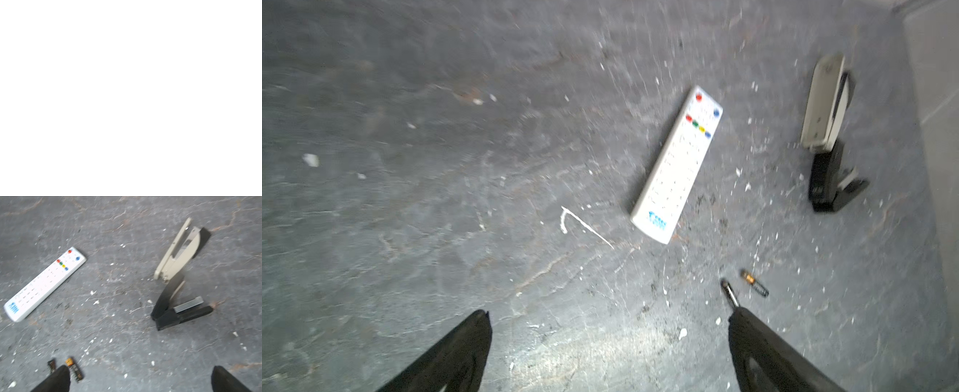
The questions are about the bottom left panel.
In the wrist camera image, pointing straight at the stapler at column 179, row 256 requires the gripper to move up.
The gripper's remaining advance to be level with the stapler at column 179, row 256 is 22.8 centimetres.
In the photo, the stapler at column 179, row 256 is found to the right of the gripper.
